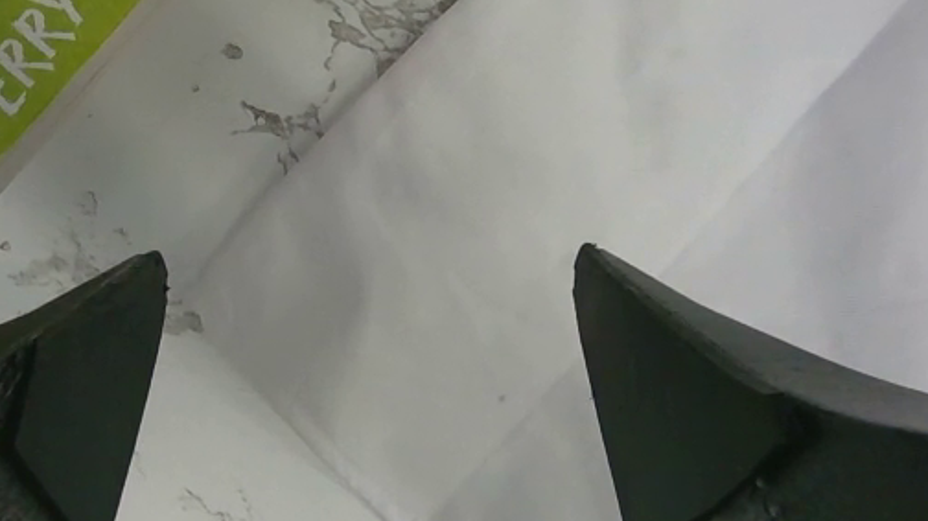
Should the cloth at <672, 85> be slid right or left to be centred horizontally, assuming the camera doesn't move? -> left
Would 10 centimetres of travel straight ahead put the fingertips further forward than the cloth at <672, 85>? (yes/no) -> yes
